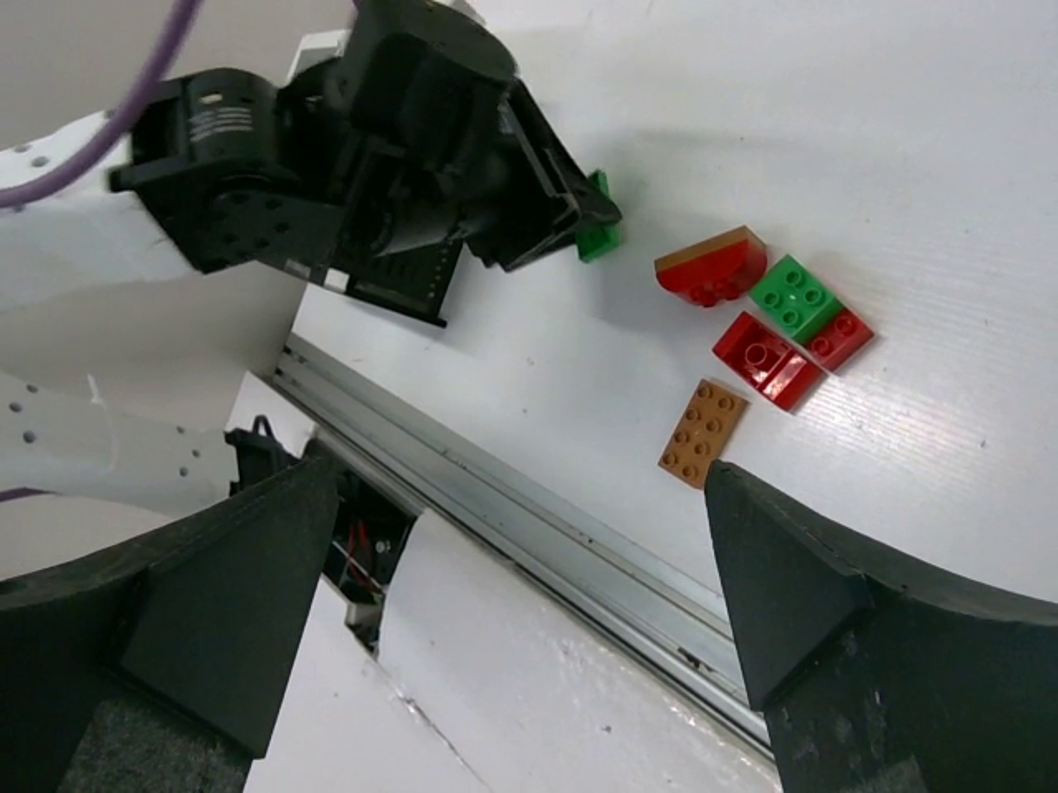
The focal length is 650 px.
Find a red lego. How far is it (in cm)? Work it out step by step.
Position in the image: (762, 359)
Endpoints: (728, 331), (804, 392)
Size in pixels = sqrt((804 - 728)**2 + (392 - 331)**2) = 97 px
Physical size ~ 5.7 cm
Distance = focal length * physical size / size in pixels = 650 * 5.7 / 97 = 38.2 cm
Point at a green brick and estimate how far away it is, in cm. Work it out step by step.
Position in the image: (791, 296)
Endpoints: (767, 272), (822, 327)
Size in pixels = sqrt((822 - 767)**2 + (327 - 272)**2) = 78 px
Physical size ~ 4.4 cm
Distance = focal length * physical size / size in pixels = 650 * 4.4 / 78 = 36.7 cm
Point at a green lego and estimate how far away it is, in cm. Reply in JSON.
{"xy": [592, 248], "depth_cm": 46.8}
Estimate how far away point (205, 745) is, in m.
0.094
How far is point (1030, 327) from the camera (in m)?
0.312
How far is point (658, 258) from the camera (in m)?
0.422
